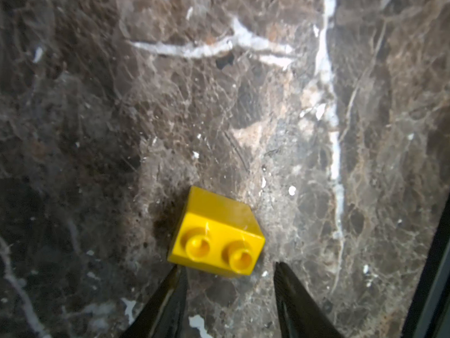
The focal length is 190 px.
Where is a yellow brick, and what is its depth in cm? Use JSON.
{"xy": [218, 240], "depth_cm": 7.0}
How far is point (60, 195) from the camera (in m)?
0.088
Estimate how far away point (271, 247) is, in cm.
10.7
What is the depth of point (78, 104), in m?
0.082
